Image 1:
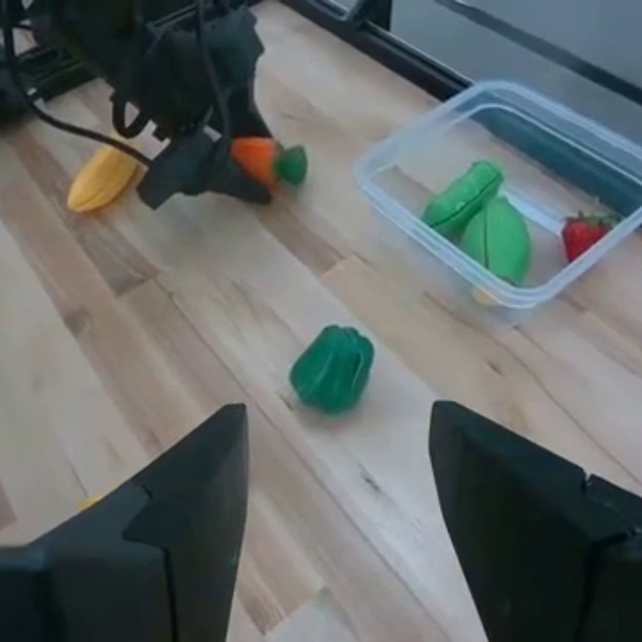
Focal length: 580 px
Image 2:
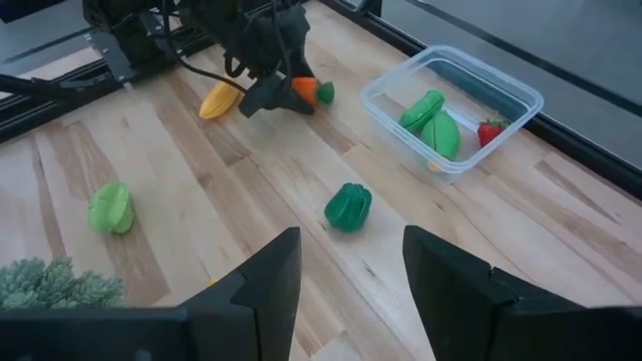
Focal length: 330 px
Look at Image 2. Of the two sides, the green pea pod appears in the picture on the right.
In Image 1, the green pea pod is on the right.
